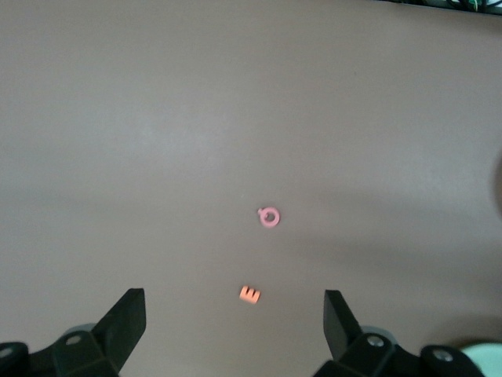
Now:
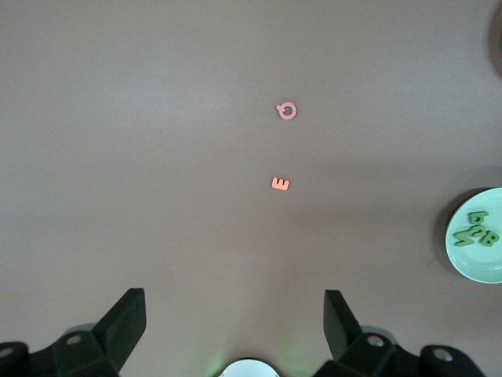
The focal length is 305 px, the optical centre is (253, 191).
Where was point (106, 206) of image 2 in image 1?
[48, 285]
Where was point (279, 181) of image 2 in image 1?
[249, 291]
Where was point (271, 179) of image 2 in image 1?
[240, 287]
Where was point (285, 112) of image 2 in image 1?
[266, 218]
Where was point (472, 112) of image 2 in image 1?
[473, 252]
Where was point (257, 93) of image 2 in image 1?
[239, 192]
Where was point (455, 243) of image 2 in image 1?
out of view
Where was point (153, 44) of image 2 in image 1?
[134, 121]
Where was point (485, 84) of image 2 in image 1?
[489, 224]
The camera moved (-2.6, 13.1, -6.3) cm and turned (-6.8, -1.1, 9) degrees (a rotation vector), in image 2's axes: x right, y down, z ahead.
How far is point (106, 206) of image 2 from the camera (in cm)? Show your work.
Same point in image 1: (48, 285)
Lens distortion: small
With the camera's turn undone = (48, 285) rotated by (6.8, 1.1, -9) degrees = (77, 275)
Parallax in y = 275 − 206 = 69 px
Pixels from centre = 275 − 191 = 84 px
Depth = (focal length × move down − pixels from centre × move ahead) / parallax = (305 × 13.1 − 84 × (-6.3)) / 69 = (3995.5 − (-529.2)) / 69 = 4524.7 / 69 = 65.6 cm
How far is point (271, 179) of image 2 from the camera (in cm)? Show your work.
Same point in image 1: (240, 287)
Lens distortion: small
With the camera's turn undone = (240, 287) rotated by (6.8, 1.1, -9) degrees = (258, 249)
Parallax in y = 249 − 179 = 70 px
Pixels from centre = 249 − 191 = 58 px
Depth = (focal length × move down − pixels from centre × move ahead) / parallax = (305 × 13.1 − 58 × (-6.3)) / 70 = (3995.5 − (-365.4)) / 70 = 4360.9 / 70 = 62.3 cm
